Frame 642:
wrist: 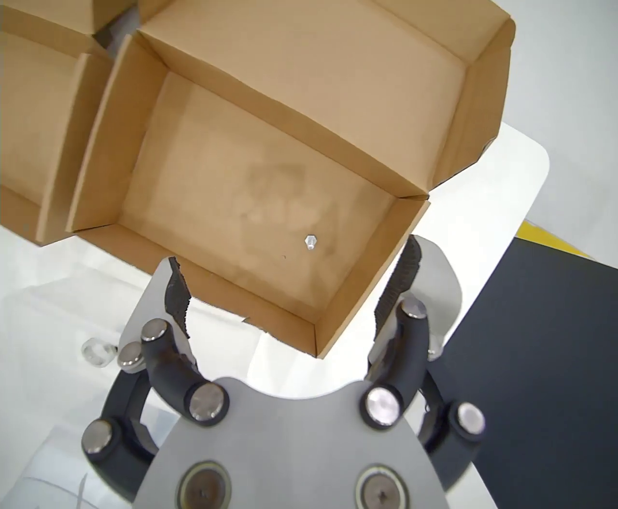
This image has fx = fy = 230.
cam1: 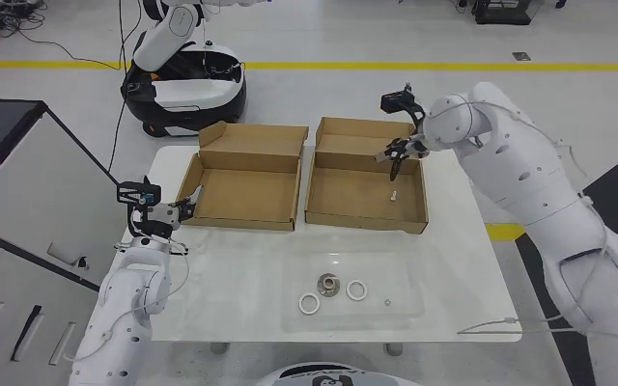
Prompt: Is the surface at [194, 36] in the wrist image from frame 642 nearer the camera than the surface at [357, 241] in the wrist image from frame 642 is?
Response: Yes

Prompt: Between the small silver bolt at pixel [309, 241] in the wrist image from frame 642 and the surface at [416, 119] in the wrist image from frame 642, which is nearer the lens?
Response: The surface at [416, 119] in the wrist image from frame 642

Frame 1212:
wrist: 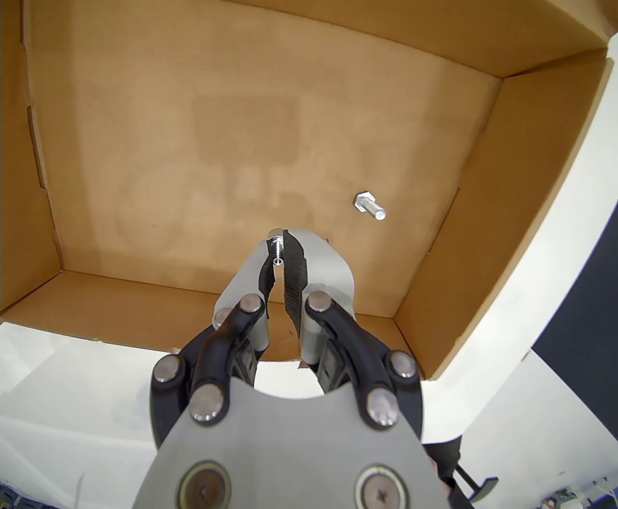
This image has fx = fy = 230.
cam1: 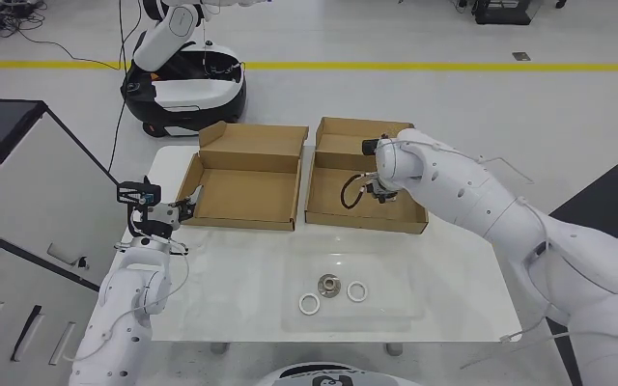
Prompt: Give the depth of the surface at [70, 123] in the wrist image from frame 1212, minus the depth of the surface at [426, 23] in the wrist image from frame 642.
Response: -111 mm

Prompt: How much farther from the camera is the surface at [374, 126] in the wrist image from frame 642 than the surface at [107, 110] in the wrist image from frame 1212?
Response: 72 mm

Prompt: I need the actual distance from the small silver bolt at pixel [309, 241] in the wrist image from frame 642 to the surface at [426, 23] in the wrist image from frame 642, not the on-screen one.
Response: Roughly 302 mm

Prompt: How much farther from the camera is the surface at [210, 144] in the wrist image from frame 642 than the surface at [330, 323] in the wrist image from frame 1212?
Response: 197 mm

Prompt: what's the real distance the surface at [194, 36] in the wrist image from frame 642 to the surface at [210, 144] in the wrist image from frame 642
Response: Roughly 104 mm

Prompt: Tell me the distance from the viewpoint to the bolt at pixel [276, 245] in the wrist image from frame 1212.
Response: Roughly 127 mm

